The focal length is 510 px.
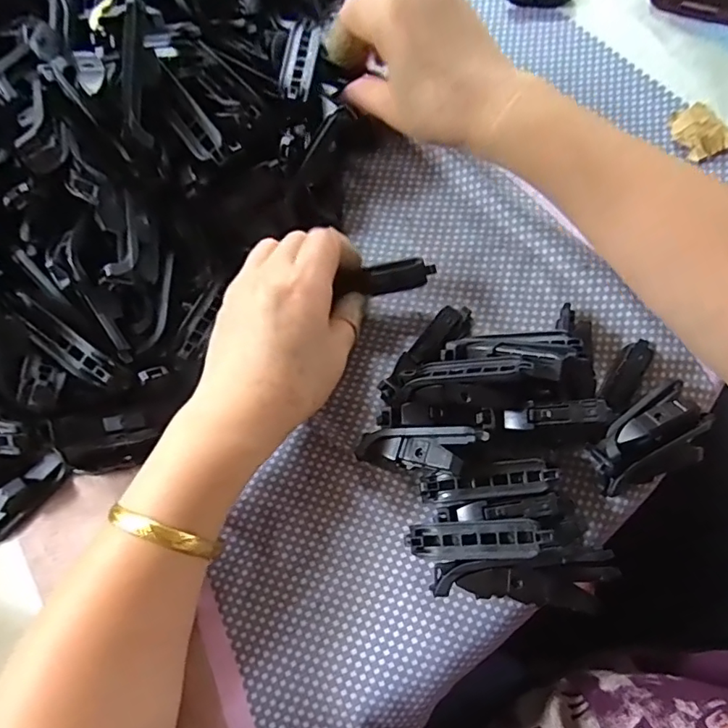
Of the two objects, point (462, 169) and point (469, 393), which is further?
point (462, 169)

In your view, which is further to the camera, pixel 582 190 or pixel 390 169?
pixel 390 169

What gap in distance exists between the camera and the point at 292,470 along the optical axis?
0.298 m

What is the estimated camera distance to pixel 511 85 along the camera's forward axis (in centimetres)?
27.9

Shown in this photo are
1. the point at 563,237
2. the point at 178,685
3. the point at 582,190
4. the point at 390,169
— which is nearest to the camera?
the point at 178,685

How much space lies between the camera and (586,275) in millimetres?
312

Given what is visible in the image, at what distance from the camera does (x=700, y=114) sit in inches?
13.11

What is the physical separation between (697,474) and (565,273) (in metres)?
0.236

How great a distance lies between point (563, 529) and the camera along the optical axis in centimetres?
25.0

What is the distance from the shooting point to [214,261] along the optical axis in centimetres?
33.7

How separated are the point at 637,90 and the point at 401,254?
0.658 ft

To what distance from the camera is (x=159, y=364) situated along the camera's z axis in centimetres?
30.2

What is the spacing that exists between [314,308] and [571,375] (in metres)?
0.145

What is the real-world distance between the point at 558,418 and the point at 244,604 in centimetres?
19.4

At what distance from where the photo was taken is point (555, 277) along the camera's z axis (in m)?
0.317

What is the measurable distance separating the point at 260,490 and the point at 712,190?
279 millimetres

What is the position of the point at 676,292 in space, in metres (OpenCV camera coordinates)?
(0.166, -0.038, 0.262)

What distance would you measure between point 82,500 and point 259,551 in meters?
0.108

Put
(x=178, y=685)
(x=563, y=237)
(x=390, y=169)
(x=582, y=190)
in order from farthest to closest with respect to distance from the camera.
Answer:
(x=390, y=169)
(x=563, y=237)
(x=582, y=190)
(x=178, y=685)

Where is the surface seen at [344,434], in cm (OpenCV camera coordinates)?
(-1.0, 4.2, 30.0)

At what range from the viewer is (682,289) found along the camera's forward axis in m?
0.258

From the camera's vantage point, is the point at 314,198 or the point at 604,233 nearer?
the point at 604,233

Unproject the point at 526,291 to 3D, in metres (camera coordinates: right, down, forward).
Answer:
(0.102, -0.044, 0.318)
